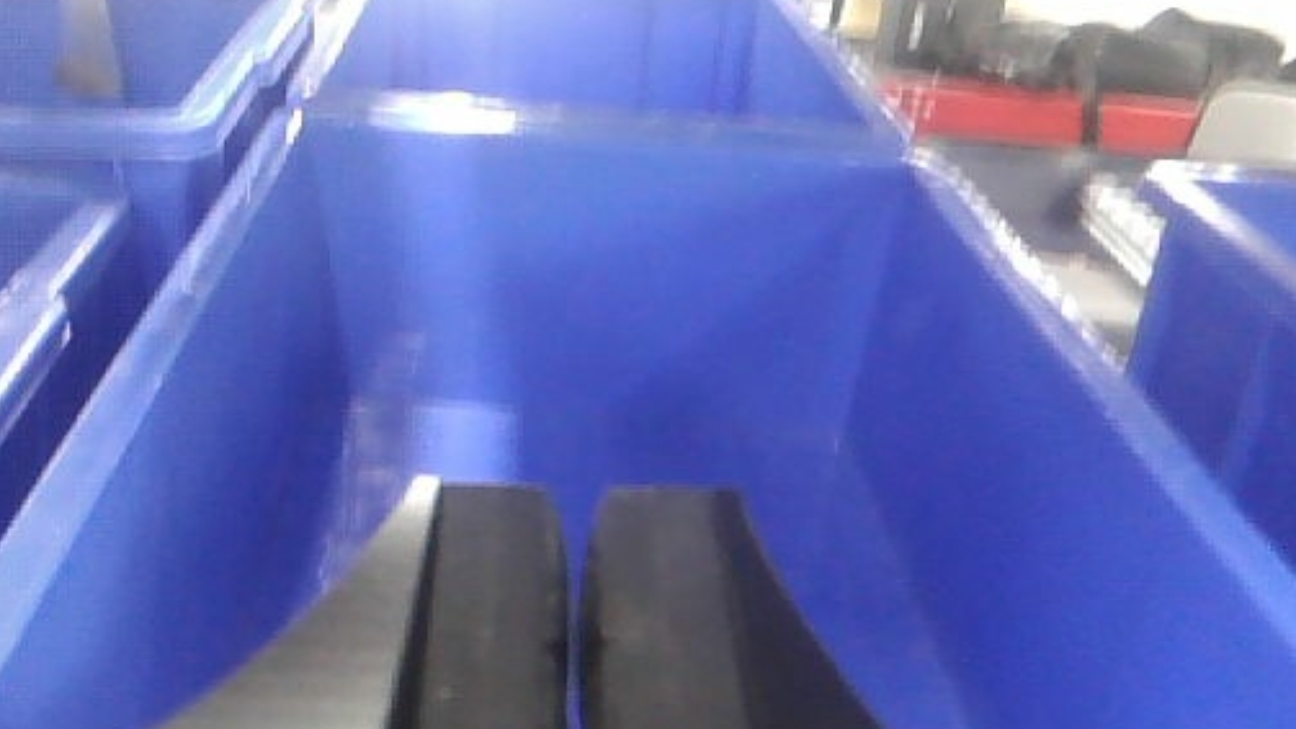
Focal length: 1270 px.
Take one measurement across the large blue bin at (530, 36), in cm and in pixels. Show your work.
True size ≈ 33.6 cm
Opposite edges: (340, 20), (851, 65)
Apparent size = sqrt((851 - 340)^2 + (65 - 20)^2) = 513 px
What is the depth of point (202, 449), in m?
0.455
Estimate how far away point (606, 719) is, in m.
0.083
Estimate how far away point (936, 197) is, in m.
0.631
